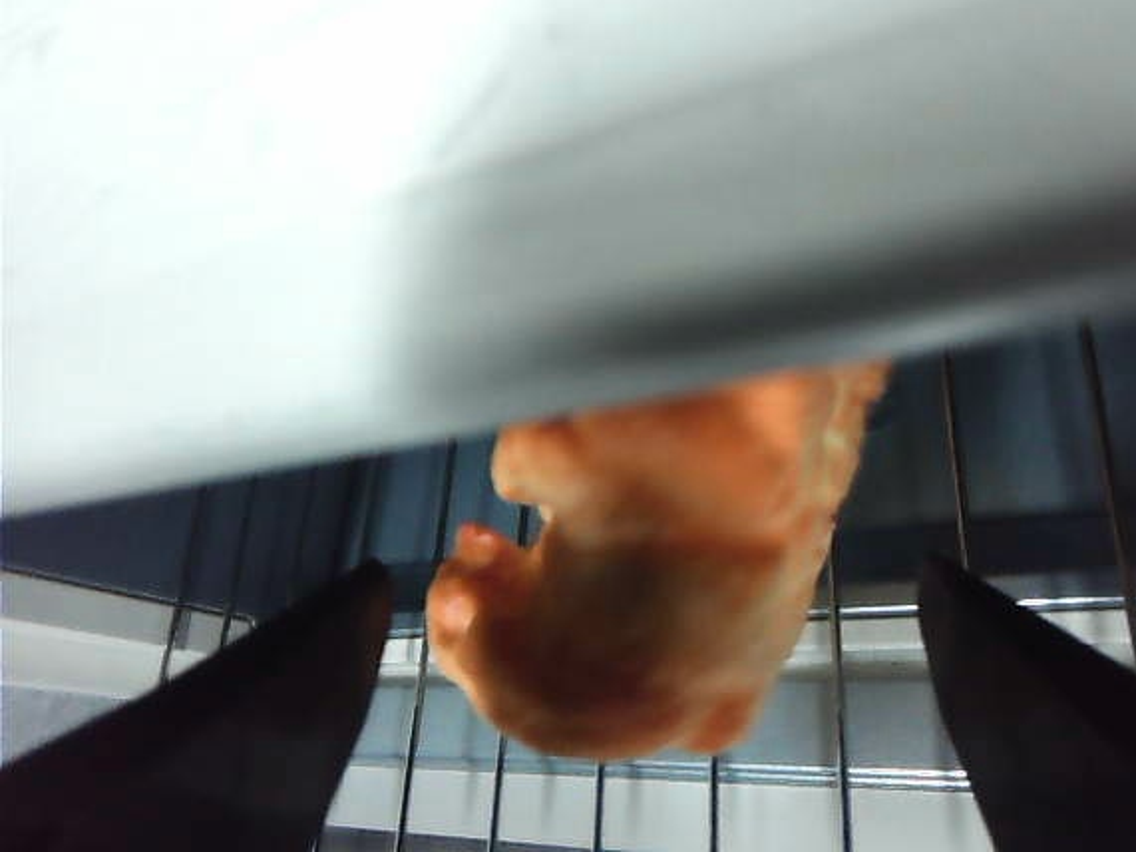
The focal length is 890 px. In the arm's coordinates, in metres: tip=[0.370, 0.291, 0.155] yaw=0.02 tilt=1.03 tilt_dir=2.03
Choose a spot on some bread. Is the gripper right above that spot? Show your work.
Bread: pixel (655, 574)
Spot straight below the gripper: (659, 586)
Error right in the picture ≈ -0.004 m
Error up in the picture ≈ 0.003 m
Picture right, in the arm's axes = (cos(yaw), sin(yaw)) = (cos(0.02), sin(0.02)) = (1.000, 0.020)
Picture up, in the arm's axes = (-sin(yaw), cos(yaw)) = (-0.020, 1.000)
Move = error right * picture right + error up * picture up = -0.004 * (1.000, 0.020) + 0.003 * (-0.020, 1.000) = (-0.004, 0.003) m
Goal = tip + move = (0.370, 0.291) + (-0.004, 0.003) = (0.366, 0.294) m
Length of the move = sqrt((-0.004)^2 + 0.003^2) = 0.005 m
Lined up (within 0.02 m)? 0.005 < 0.02, so yes
